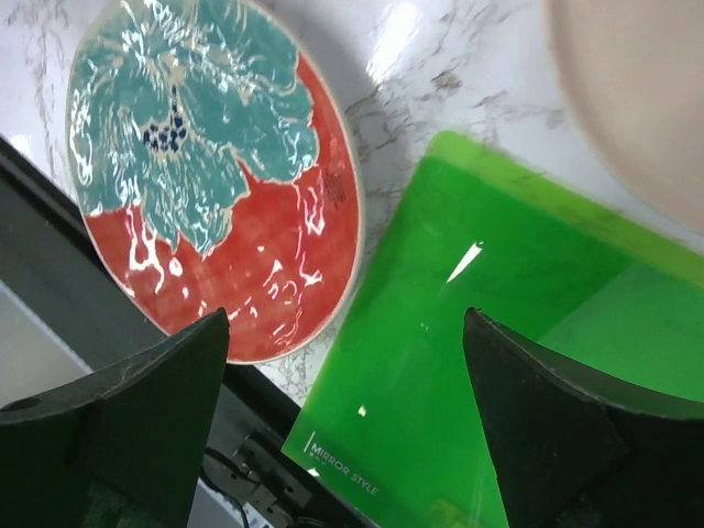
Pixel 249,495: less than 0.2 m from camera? No.
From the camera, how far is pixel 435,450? 0.261 m.
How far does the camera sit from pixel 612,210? 0.182 m.
